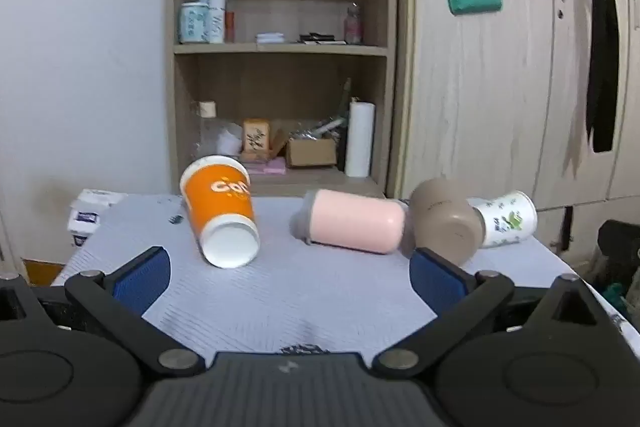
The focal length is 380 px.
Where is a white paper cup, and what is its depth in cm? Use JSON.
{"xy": [508, 216], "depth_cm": 39.0}
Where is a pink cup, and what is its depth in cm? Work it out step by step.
Location: (332, 218)
Edge pixels: (301, 213), (403, 229)
Size in the image = sqrt((403 - 301)**2 + (229 - 213)**2) = 103 px
Physical size ~ 11.3 cm
Depth = focal length * physical size / size in the image = 380 * 11.3 / 103 = 41.7 cm
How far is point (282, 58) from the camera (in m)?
1.003
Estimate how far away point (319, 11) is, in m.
0.976
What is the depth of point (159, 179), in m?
1.165
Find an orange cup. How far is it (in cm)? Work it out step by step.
Location: (215, 187)
Edge pixels: (190, 217), (252, 207)
Size in the image = sqrt((252 - 190)**2 + (217 - 207)**2) = 63 px
Physical size ~ 6.9 cm
Depth = focal length * physical size / size in the image = 380 * 6.9 / 63 = 41.6 cm
